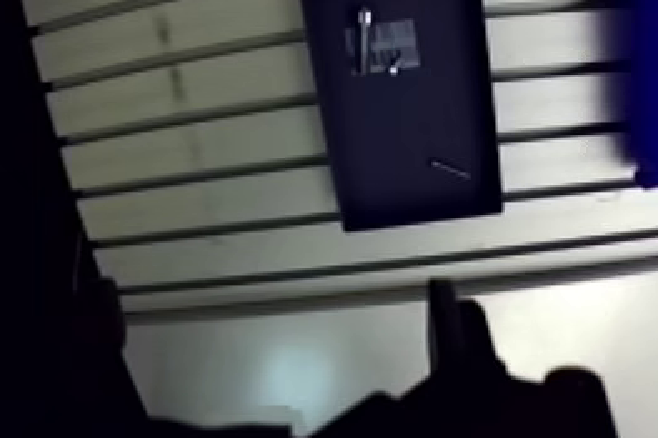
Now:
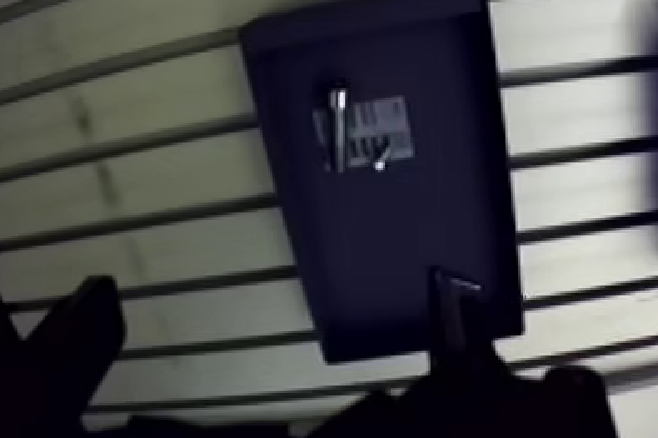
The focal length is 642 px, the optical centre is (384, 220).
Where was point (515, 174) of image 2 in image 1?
[496, 85]
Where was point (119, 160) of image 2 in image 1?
[189, 66]
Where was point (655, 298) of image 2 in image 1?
[612, 199]
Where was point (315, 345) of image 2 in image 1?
[338, 225]
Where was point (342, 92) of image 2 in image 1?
[368, 12]
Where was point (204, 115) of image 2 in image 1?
[260, 31]
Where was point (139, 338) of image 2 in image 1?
[188, 219]
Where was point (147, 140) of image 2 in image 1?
[213, 51]
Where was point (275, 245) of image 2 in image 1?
[312, 136]
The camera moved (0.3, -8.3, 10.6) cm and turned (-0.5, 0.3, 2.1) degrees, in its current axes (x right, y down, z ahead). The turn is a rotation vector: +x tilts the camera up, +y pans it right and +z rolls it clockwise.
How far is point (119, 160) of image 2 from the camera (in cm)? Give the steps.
Same point in image 1: (189, 66)
Lens distortion: too large to triangulate
Depth ≈ 36.5 cm
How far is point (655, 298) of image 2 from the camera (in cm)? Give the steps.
Same point in image 1: (612, 199)
Lens distortion: too large to triangulate
Depth ≈ 40.7 cm
